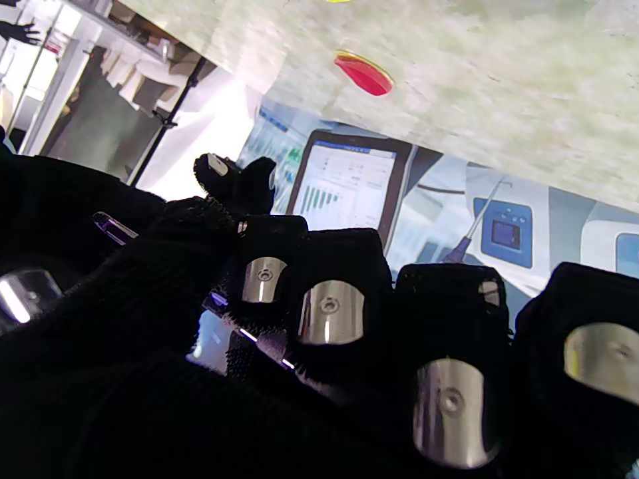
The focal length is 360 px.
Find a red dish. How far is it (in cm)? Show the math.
Position in the image: (363, 73)
Endpoints: (336, 53), (390, 91)
Size in the image = √((390 - 336)² + (91 - 53)²) = 66 px
Physical size ≈ 8.2 cm
Depth = focal length · physical size / size in the image = 360 · 8.2 / 66 = 44.7 cm
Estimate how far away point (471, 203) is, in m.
0.695
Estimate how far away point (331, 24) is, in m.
0.373
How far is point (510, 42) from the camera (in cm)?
26.2
